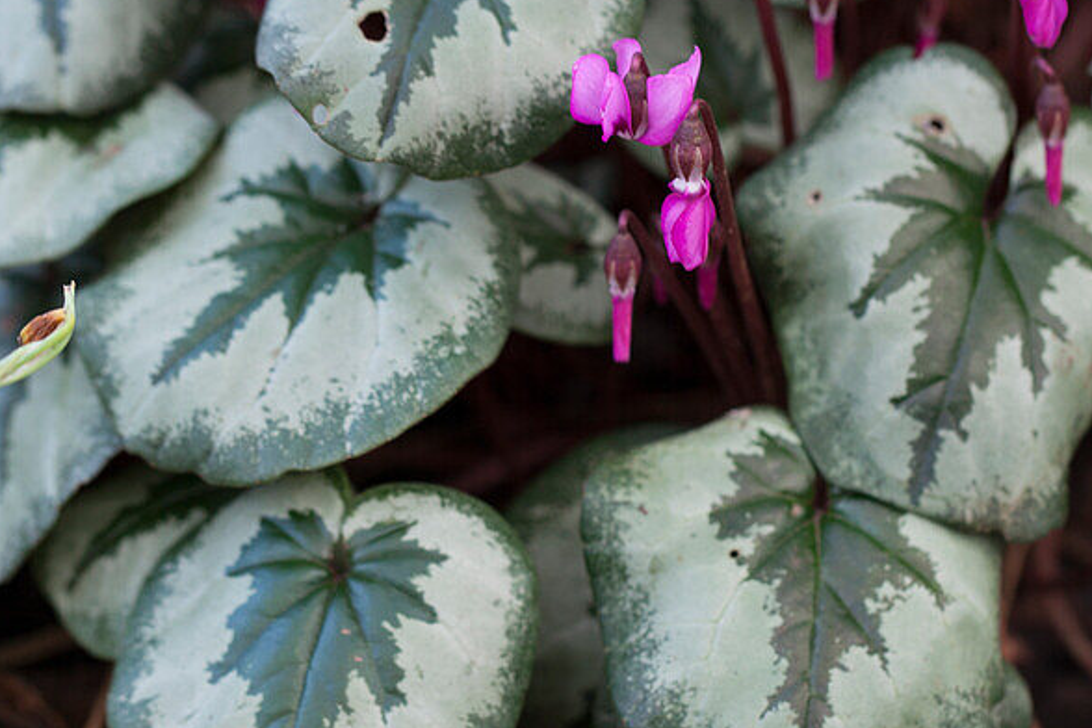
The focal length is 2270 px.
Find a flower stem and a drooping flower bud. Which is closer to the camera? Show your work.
Flower stem: pixel (769, 26), depth: about 35.1 cm
Drooping flower bud: pixel (621, 285), depth: about 31.6 cm
Comparison: 31.6 < 35.1
Closer: drooping flower bud
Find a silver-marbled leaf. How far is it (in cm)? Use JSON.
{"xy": [961, 288], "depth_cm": 34.0}
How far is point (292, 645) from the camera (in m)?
0.332
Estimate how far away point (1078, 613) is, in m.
0.440
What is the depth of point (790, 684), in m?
0.319
